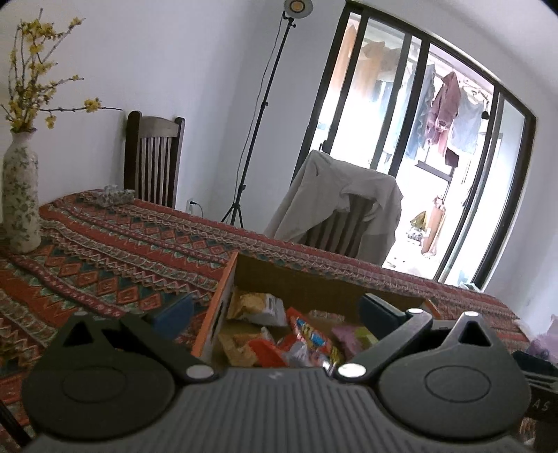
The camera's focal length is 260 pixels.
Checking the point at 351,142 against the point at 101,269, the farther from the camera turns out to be the point at 351,142.
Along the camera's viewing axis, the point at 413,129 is 2.17 m out.
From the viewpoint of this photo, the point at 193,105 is 1.12 m away.
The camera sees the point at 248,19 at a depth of 1.28 m.
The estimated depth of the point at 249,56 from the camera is 1.56 m.
